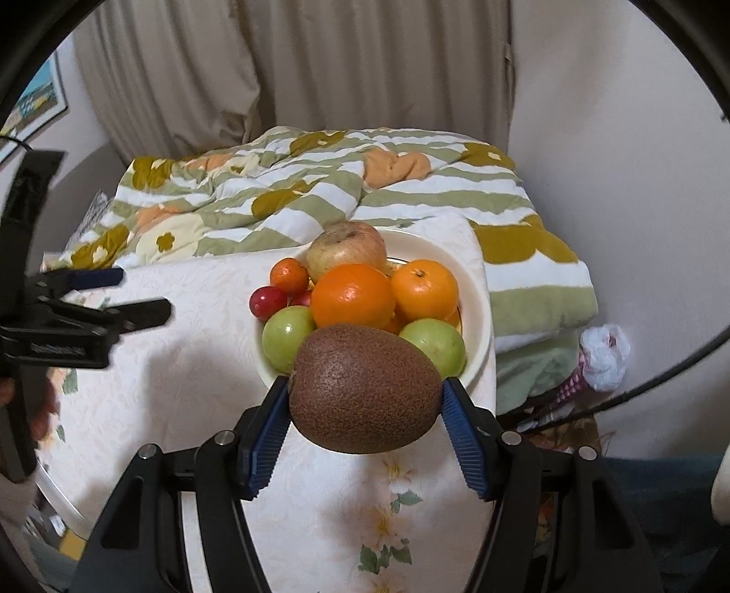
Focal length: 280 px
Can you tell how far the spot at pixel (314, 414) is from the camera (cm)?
roughly 9.3 centimetres
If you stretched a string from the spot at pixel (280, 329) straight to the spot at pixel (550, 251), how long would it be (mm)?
roughly 441 millimetres
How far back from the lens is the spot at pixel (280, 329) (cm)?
roughly 19.4 centimetres
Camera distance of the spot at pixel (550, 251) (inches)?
roughly 15.5 inches
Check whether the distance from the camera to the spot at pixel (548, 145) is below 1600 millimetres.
yes
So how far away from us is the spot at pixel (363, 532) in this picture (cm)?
roughly 15.2 centimetres
